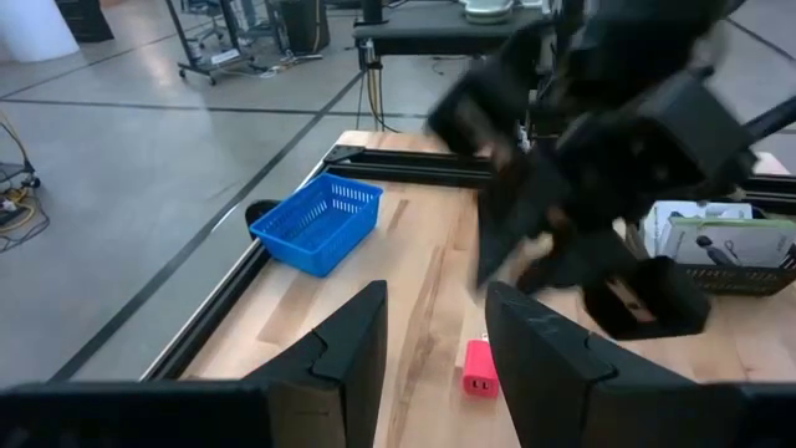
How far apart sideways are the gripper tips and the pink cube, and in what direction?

Estimate: 59 mm right.

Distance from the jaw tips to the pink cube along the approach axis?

Still 199 mm.

